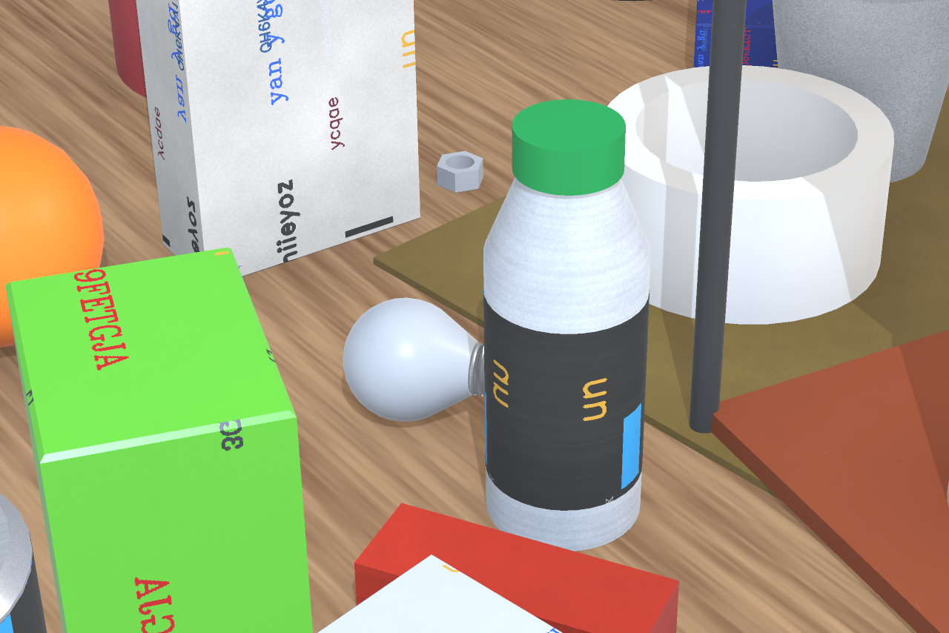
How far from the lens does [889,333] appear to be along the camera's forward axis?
25.99 inches

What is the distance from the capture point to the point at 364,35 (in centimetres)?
68.2

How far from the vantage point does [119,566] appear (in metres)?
0.28

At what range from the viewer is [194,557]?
280 mm

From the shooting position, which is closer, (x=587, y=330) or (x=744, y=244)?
(x=587, y=330)

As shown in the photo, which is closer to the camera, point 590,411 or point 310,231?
point 590,411

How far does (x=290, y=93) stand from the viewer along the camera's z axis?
2.217ft

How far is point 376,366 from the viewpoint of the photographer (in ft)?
1.98

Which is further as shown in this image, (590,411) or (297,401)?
(297,401)

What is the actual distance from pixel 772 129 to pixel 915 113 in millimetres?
54

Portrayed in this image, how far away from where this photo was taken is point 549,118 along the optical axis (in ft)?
1.73

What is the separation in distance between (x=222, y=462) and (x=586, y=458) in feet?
0.95

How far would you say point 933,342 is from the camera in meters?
0.64

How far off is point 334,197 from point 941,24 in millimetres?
225

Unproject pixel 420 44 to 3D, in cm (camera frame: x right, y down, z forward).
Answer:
(-2.4, -11.8, 86.2)

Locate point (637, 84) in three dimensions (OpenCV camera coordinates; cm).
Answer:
(5.8, -8.3, 71.1)

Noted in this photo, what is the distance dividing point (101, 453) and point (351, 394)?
1.224ft
